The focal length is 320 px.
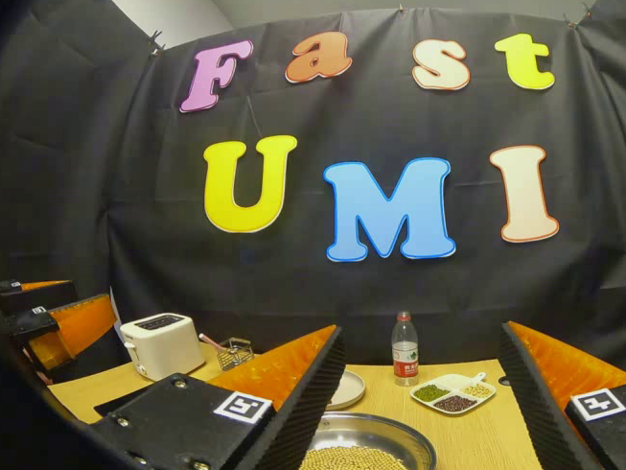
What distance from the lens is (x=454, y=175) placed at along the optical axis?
730 millimetres

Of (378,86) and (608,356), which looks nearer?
(608,356)

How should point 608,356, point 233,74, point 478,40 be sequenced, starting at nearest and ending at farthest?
point 608,356 < point 478,40 < point 233,74

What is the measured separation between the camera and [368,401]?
1.958ft

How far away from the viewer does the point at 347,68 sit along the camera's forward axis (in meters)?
0.865

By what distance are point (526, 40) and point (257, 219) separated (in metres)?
1.131

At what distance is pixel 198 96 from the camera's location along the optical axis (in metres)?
1.006

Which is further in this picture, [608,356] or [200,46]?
[200,46]

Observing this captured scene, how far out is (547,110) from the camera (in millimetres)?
631

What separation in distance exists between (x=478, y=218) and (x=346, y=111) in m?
0.520

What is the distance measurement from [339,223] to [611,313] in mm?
790

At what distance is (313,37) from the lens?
92.0 centimetres

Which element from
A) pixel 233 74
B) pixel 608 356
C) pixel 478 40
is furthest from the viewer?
pixel 233 74

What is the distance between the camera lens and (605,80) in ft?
1.606

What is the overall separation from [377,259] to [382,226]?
0.098 meters

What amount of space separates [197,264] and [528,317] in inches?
38.40

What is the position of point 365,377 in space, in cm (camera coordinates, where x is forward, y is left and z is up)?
(71.9, -10.5, -42.1)

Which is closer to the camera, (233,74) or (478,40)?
(478,40)

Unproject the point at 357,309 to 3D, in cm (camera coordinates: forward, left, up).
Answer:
(80.0, -10.8, -22.6)

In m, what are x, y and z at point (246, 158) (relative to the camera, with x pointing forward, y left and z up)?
(0.923, 0.217, 0.256)

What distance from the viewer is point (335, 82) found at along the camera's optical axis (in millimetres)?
869

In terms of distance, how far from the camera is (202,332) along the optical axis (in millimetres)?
933

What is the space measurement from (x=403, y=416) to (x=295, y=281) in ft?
1.591
